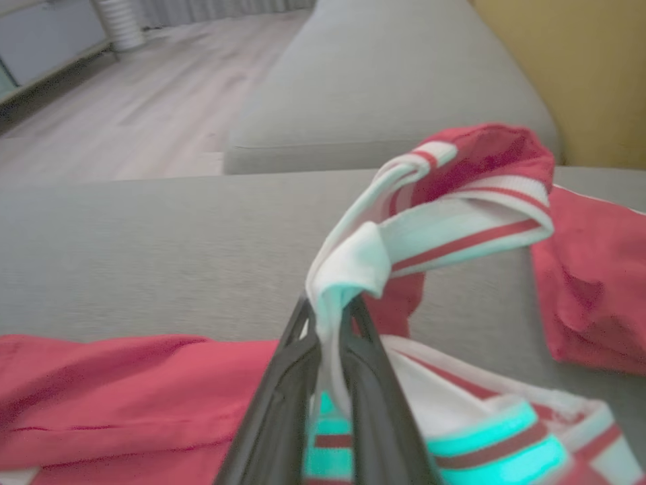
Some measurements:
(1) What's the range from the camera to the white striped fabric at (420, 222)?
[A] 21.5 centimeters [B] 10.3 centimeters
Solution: B
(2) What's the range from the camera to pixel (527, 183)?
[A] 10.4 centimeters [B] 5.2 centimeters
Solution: A
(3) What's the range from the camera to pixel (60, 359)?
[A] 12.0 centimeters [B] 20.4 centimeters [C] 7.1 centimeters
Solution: B
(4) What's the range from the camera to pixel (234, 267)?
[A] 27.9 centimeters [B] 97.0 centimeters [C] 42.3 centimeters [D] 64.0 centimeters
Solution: A
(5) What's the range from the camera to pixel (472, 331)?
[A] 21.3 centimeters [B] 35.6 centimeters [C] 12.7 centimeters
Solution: A
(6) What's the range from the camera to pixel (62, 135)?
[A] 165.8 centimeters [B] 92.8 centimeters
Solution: A
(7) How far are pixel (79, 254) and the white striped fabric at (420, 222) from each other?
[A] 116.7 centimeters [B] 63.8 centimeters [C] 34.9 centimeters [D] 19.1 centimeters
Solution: C
